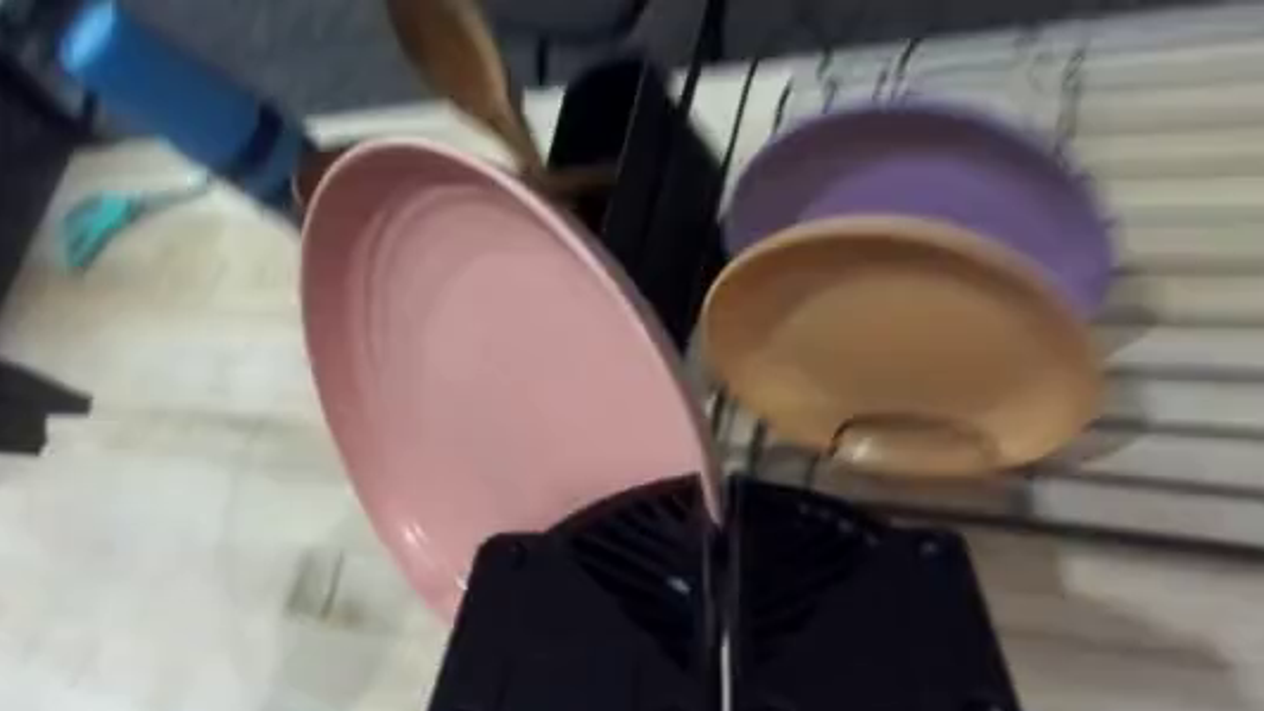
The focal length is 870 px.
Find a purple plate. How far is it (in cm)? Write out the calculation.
Position in the image: (925, 162)
Edge pixels: (752, 163), (1105, 226)
Size in pixels = √((1105 - 752)² + (226 - 163)²) = 359 px
Physical size ≈ 14.6 cm
Distance from the camera = focal length · physical size / size in pixels = 870 · 14.6 / 359 = 35.4 cm
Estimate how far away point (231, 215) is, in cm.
79.2
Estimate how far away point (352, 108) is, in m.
2.542
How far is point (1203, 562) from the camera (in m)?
0.388
